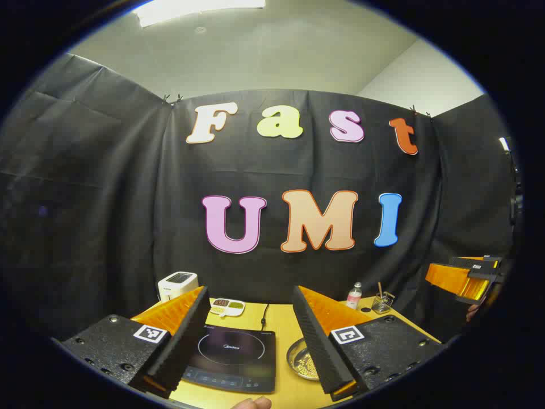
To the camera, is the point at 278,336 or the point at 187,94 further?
the point at 187,94

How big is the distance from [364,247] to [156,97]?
1.583 metres

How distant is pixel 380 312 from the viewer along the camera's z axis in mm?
562

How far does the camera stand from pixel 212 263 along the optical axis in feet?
2.599

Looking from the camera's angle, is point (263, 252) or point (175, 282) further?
point (263, 252)

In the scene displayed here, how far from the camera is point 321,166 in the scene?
31.41 inches

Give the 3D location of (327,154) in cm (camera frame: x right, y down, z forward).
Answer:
(26.2, -26.7, 80.1)

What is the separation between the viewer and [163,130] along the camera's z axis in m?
0.893

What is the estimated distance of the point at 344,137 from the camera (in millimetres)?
810

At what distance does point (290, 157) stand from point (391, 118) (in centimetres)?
70.8

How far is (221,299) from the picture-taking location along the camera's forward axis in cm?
75.2

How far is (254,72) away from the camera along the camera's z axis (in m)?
1.038

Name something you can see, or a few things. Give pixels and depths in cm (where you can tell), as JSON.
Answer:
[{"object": "black induction cooktop", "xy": [233, 358]}, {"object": "bottle", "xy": [353, 295], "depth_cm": 61.7}, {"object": "pot", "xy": [302, 360]}, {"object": "stick", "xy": [380, 288], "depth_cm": 64.4}, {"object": "white appliance", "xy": [177, 284], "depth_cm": 58.9}]

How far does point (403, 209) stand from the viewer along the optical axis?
2.479 feet

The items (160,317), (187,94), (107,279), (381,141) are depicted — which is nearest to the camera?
(160,317)

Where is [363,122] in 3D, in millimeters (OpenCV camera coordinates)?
(506, -501, 804)

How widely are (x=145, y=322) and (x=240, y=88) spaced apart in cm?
144.4

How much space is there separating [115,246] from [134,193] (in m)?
0.323
